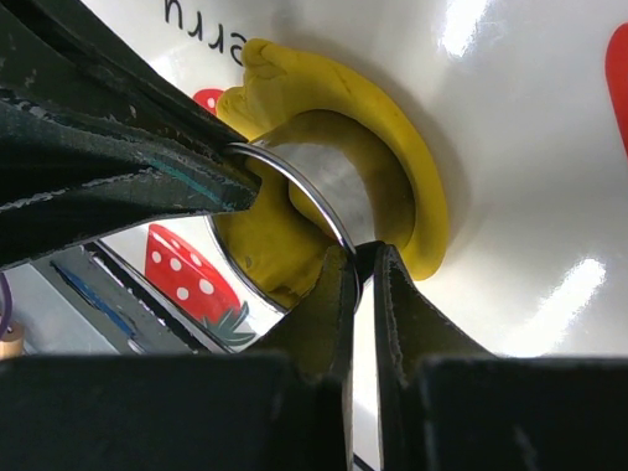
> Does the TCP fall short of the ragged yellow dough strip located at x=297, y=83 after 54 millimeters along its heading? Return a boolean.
False
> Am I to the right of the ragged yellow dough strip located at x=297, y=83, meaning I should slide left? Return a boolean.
True
